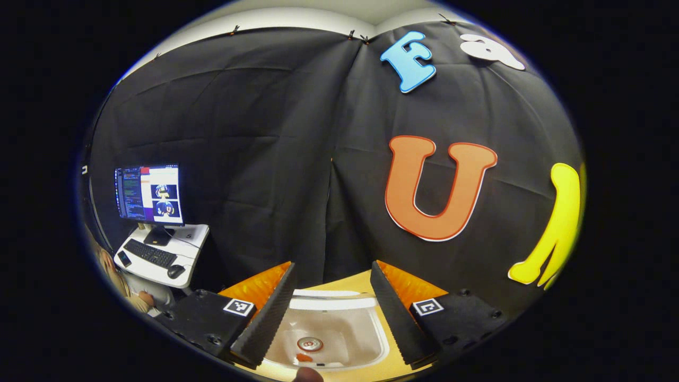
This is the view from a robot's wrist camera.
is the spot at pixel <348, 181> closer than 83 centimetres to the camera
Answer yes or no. Yes
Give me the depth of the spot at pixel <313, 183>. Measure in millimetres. 715 millimetres
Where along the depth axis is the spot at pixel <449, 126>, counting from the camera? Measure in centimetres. 32.0 centimetres
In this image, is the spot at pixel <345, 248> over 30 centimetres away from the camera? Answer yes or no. Yes
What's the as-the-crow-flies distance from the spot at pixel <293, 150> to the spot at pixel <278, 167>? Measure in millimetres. 103 millimetres
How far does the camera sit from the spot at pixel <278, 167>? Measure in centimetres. 67.6 centimetres
